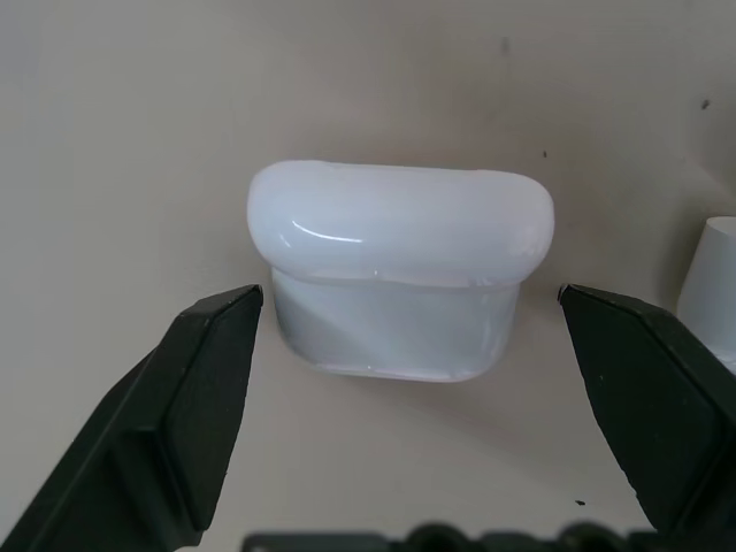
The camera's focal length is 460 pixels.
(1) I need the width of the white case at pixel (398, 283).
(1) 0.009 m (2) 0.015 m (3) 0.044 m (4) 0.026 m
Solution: (3)
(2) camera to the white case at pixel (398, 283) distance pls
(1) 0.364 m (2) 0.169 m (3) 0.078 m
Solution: (3)
